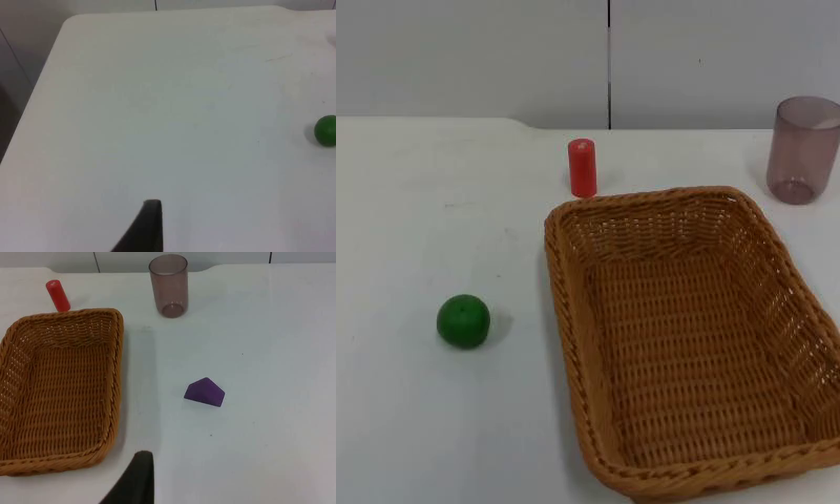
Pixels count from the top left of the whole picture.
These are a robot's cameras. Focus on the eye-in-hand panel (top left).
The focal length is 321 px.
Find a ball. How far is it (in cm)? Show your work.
Location: (325, 130)
Endpoints: (324, 116), (324, 146)
Size in pixels = 146 - 116 = 30 px
True size: about 4.4 cm
Depth = focal length * true size / size in pixels = 321 * 4.4 / 30 = 47.1 cm
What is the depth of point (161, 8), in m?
0.75
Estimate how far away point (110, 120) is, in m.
0.53
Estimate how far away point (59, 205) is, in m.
0.43
